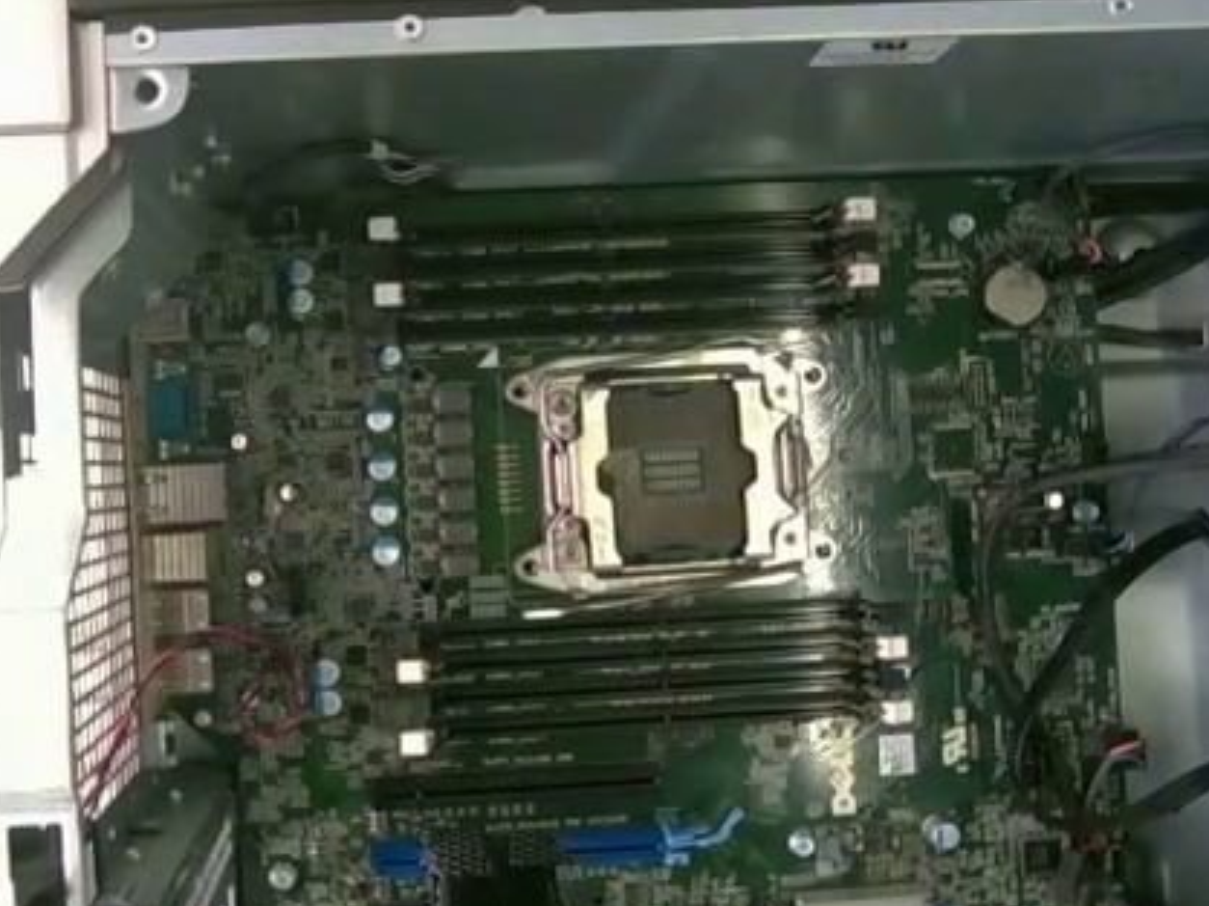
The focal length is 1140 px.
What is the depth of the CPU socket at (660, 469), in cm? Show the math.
Actual size ≈ 8.5 cm
Opposite edges: (541, 479), (806, 459)
Size in pixels = √((806 - 541)² + (479 - 459)²) = 266 px
Depth = focal length · actual size / size in pixels = 1140 · 8.5 / 266 = 36.4 cm
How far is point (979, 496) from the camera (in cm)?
36.6
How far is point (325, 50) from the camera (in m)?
0.213
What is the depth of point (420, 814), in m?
0.358
